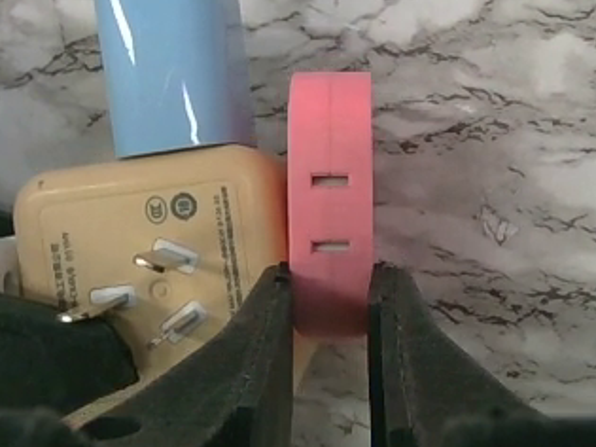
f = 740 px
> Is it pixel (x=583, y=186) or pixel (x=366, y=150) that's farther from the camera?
pixel (x=583, y=186)
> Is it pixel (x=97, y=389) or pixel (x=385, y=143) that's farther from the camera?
pixel (x=385, y=143)
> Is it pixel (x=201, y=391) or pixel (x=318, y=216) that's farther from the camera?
pixel (x=318, y=216)
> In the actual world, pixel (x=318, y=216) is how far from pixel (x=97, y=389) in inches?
2.2
